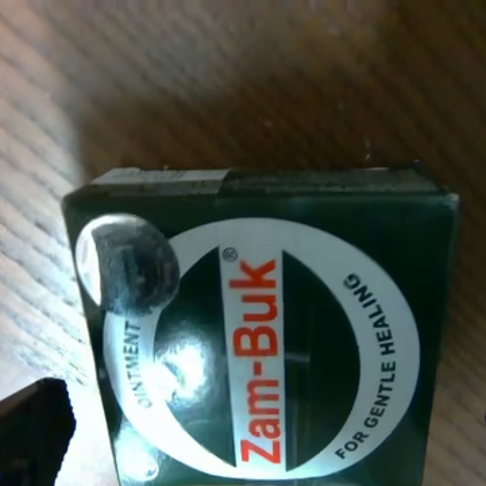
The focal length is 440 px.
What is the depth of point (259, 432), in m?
0.081
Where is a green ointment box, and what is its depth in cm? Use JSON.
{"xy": [267, 373], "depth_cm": 7.6}
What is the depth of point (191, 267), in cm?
7.0
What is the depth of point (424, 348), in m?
0.074
